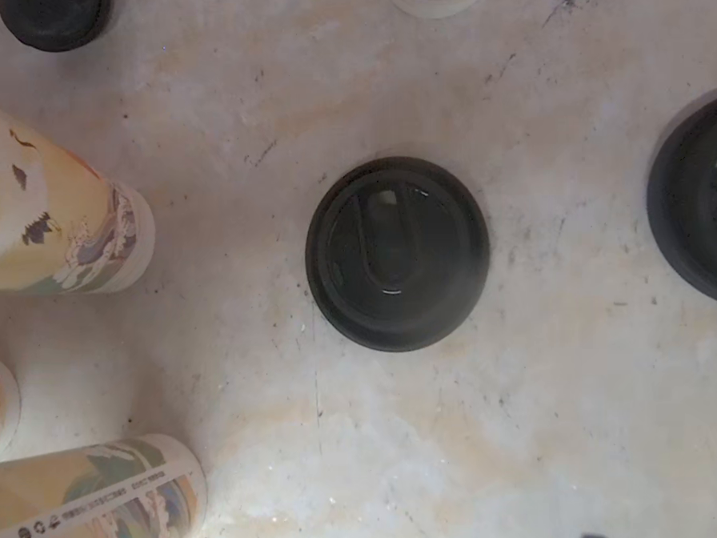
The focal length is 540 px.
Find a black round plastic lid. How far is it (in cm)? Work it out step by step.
Location: (398, 249)
Endpoints: (306, 254), (488, 254)
Size in the image = 488 - 306 = 182 px
Actual size: about 8.7 cm
Depth = focal length * actual size / size in the image = 540 * 8.7 / 182 = 25.8 cm
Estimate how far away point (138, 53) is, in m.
0.322
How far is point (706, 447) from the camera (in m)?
0.235
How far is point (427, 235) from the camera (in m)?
0.258
